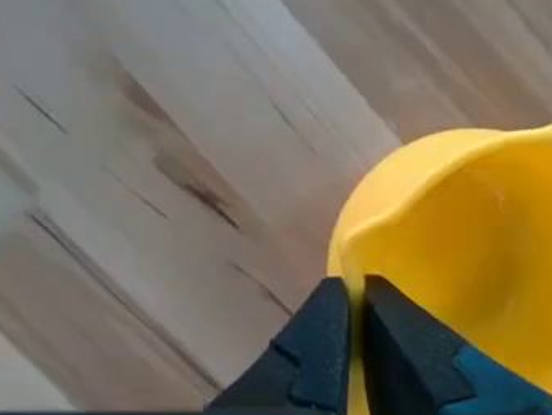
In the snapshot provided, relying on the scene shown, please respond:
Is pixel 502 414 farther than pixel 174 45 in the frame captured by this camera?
No

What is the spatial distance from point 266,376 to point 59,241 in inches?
4.65

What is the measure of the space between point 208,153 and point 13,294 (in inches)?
3.03

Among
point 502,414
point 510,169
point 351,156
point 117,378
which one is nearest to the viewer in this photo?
point 502,414

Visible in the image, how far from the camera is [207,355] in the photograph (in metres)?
0.164

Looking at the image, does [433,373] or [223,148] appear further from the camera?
[223,148]

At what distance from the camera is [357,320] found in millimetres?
92

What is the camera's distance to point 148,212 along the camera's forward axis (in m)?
0.158

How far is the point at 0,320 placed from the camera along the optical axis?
0.171 metres

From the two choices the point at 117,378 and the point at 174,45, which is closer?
the point at 174,45

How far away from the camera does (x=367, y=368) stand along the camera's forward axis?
0.295ft

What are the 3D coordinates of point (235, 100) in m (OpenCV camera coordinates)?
(-0.011, -0.030, 0.149)

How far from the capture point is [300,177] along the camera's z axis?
5.92 inches

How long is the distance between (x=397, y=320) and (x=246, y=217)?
0.079 meters

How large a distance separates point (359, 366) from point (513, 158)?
0.062m

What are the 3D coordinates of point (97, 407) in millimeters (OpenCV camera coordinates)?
(-57, 64, 173)

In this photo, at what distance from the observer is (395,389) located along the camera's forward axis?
7.4 cm

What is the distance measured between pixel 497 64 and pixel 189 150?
8.8 centimetres

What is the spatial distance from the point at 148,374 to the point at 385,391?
0.356 ft

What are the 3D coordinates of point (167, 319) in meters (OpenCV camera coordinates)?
(-0.033, 0.034, 0.164)

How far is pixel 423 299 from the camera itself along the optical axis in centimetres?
14.2

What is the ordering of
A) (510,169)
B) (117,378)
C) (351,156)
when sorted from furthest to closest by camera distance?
1. (117,378)
2. (351,156)
3. (510,169)

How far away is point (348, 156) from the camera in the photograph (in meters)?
0.148
